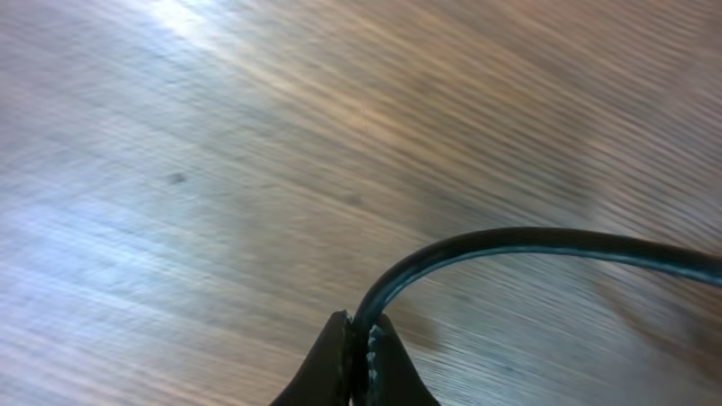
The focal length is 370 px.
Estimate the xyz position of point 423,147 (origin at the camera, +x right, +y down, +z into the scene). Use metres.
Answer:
(0.021, -0.020, 0.127)

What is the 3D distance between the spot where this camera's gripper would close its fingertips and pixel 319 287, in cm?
4.8

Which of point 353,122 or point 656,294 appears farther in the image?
point 656,294

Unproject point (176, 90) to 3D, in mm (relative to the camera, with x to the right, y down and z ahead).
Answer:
(-60, -37, 119)

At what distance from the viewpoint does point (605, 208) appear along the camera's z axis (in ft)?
0.448

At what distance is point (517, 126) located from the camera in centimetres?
12.7

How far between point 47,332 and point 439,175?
0.532 feet

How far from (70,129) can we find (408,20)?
0.383 ft

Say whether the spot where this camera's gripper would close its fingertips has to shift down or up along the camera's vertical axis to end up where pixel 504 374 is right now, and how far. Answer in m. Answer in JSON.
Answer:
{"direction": "down", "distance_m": 0.040}

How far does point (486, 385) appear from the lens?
0.516ft

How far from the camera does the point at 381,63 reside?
0.390ft

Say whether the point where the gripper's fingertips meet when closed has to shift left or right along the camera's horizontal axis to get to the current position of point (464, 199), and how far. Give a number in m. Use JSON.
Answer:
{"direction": "right", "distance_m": 0.038}

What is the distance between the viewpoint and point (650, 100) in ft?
0.413

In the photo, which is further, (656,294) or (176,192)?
(656,294)

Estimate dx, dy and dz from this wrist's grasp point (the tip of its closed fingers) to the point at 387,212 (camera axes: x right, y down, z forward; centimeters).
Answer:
(1.0, -3.1, 3.8)

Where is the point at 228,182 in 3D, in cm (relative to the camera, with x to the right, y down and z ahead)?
(-4.7, -0.8, 12.8)

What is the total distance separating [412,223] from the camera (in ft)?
0.442

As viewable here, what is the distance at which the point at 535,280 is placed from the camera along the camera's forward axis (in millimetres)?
144

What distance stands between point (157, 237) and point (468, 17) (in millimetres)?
131

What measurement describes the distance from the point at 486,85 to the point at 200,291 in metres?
0.128

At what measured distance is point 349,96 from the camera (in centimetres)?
12.1

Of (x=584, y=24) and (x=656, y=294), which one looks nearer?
(x=584, y=24)

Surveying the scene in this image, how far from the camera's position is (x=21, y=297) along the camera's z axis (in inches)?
5.38

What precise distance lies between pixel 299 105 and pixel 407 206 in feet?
0.169

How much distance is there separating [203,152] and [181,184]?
0.56 inches
